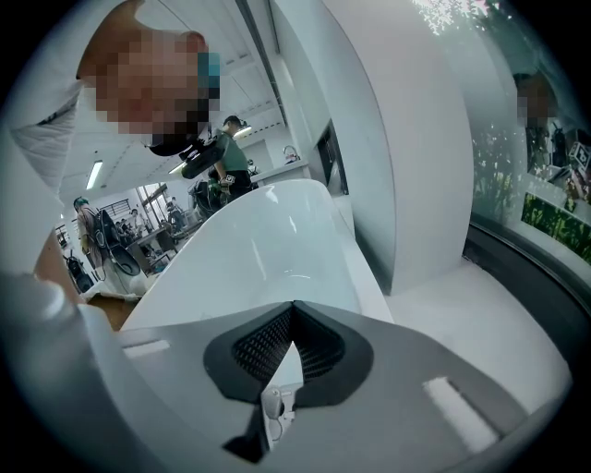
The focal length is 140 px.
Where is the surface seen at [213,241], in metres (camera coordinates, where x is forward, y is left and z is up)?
(0.681, 0.436, -0.042)

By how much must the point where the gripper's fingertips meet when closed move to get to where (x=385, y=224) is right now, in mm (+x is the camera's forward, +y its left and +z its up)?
(99, -156, 68)

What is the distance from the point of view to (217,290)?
0.587 meters

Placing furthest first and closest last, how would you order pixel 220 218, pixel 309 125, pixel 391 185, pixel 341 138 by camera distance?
pixel 309 125
pixel 220 218
pixel 341 138
pixel 391 185

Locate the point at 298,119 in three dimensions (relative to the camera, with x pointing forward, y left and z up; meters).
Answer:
(1.509, -0.045, 1.487)

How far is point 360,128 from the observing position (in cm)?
18.0

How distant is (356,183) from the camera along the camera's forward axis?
285mm

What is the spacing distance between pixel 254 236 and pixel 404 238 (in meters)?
0.795

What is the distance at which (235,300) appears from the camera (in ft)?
2.120

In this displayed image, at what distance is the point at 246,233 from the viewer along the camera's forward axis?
0.839 m

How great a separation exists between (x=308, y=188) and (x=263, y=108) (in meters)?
4.154

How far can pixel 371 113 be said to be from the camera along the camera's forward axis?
0.437 feet

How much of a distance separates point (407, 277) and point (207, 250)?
76.9 cm

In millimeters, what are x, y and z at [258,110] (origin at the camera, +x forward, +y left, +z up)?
(3083, 1048, 3483)

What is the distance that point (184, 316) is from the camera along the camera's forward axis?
0.388 meters

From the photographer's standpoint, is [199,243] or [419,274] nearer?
[419,274]

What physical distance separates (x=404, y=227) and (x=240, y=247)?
31.57 inches

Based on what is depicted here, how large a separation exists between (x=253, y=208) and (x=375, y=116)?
837mm

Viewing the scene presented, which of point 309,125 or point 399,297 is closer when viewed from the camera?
point 399,297

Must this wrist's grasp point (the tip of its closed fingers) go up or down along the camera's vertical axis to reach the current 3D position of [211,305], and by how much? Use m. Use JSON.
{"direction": "down", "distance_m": 0.262}

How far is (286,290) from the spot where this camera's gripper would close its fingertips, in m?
0.671

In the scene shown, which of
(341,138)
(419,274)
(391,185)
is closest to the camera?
(391,185)

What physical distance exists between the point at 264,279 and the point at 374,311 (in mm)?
766

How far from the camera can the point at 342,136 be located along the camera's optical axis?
0.886 feet

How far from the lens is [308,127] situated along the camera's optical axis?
149.3 centimetres

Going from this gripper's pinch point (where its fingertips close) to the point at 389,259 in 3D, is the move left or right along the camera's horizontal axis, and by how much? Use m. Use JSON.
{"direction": "right", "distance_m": 0.173}

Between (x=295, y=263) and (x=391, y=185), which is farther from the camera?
(x=295, y=263)
